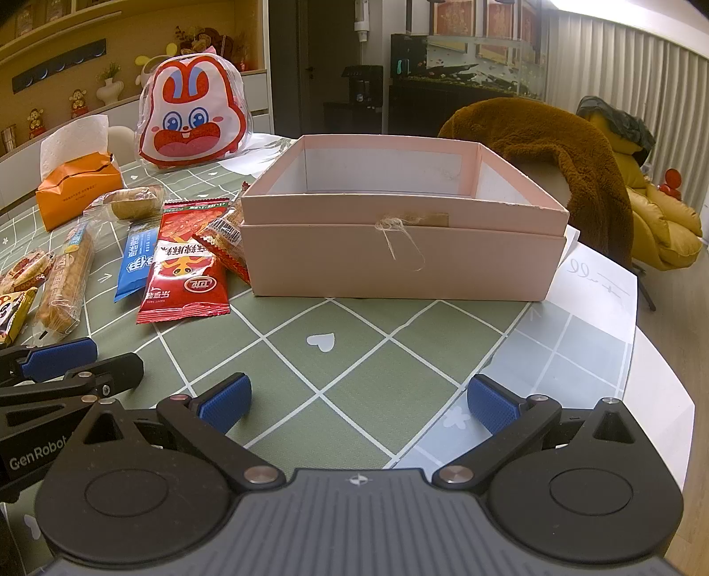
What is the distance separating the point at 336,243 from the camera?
0.184 m

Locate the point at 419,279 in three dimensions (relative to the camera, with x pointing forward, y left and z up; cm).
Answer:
(19.9, -3.7, 1.2)

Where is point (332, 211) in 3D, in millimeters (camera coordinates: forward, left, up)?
(172, 14, 47)

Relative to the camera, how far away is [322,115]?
237.5 cm

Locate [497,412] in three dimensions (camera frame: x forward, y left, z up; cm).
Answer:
(10.4, -4.9, -4.0)

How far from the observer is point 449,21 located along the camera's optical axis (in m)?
1.992

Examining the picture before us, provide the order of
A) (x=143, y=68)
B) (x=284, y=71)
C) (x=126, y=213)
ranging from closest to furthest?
(x=126, y=213)
(x=143, y=68)
(x=284, y=71)

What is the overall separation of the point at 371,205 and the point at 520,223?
0.088 meters

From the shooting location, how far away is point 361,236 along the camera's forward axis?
0.594 feet

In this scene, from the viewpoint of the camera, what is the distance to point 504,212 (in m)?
0.172

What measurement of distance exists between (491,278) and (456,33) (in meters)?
3.063

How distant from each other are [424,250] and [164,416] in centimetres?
15.5

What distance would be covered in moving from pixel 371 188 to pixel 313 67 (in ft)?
9.289

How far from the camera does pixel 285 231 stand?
0.587 ft

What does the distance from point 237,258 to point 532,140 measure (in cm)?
62.7

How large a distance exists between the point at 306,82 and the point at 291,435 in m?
3.197

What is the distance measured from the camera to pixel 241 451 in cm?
6.2

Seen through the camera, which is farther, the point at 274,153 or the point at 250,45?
the point at 250,45

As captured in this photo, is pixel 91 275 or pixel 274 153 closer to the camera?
pixel 91 275

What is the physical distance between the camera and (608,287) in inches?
8.87

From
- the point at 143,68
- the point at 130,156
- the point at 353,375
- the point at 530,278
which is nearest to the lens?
the point at 353,375

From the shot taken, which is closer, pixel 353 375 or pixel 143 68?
pixel 353 375

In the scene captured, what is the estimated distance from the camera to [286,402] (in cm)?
14.9
